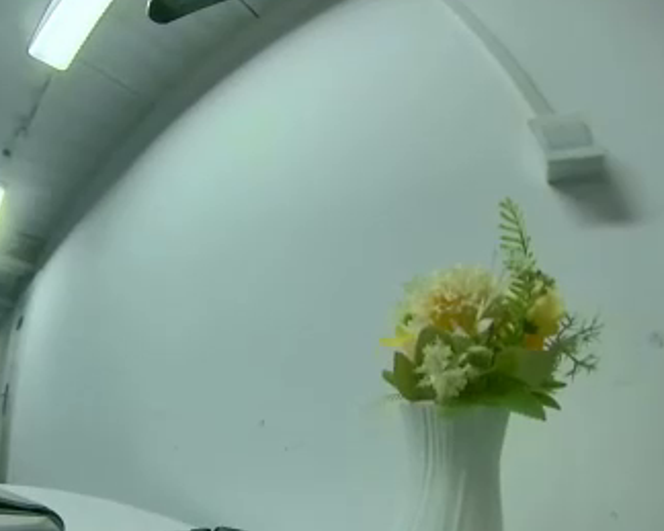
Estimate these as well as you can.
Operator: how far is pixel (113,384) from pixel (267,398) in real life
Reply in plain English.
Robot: Roughly 642 millimetres in a straight line.
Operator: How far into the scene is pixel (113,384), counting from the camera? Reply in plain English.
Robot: 768 millimetres.
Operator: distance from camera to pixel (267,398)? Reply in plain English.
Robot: About 522 millimetres from the camera.
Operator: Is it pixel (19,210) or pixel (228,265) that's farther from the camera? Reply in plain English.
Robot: That would be pixel (19,210).
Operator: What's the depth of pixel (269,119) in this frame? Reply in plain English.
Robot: The camera is 833 millimetres from pixel (269,119).
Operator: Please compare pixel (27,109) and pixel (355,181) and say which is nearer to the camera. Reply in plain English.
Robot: Pixel (355,181) is the nearer one.
